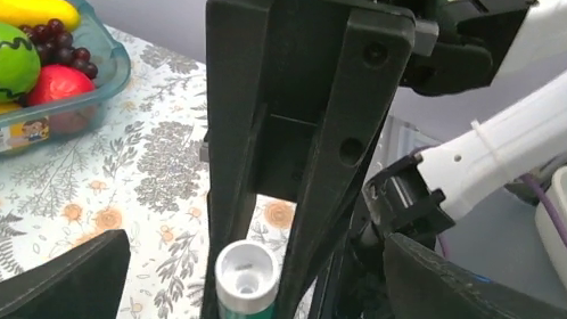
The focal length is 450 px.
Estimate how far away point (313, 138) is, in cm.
18.2
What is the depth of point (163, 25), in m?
0.73
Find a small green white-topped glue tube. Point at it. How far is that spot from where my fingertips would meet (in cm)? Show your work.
Where the fingertips would meet: pixel (254, 241), depth ≈ 14.9 cm
Small green white-topped glue tube: pixel (246, 268), depth ≈ 14.0 cm
Forward = object depth − fingertip depth = 14.0 − 14.9 = -0.9 cm
Right of the fingertips ≈ -0.2 cm
Down from the fingertips ≈ 0.7 cm
Total distance = √(forward² + right² + down²) = √((-0.9)² + (-0.2)² + 0.7²) = 1.2 cm
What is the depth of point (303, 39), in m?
0.16
